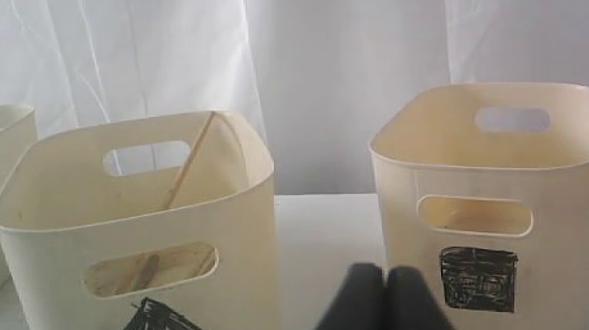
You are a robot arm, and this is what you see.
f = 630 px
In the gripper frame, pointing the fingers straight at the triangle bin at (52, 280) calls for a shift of 19.8 centimetres left and 14.4 centimetres down.
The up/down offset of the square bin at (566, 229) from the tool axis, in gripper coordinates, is 13.6 centimetres down.
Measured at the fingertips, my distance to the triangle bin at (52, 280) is 34.0 centimetres.
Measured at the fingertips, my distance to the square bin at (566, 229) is 33.9 centimetres.
